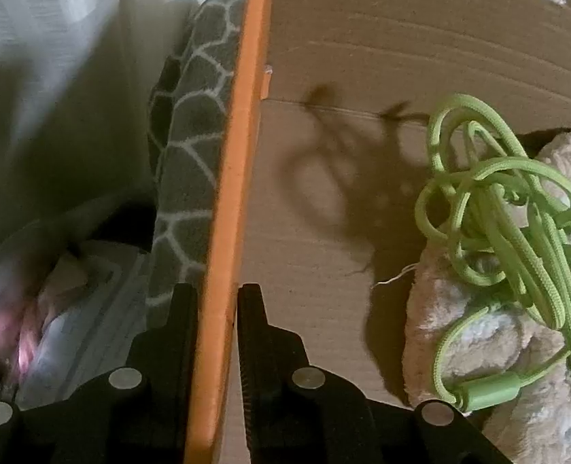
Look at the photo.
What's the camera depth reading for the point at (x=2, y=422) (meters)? 0.057 meters
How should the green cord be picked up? Grip several of its loops together and lift slowly so that it doesn't snag or tangle further.
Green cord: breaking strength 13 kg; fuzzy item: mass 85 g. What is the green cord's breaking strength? The green cord's breaking strength is 13 kg.
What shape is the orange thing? A long, narrow strip
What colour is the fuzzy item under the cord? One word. Beige
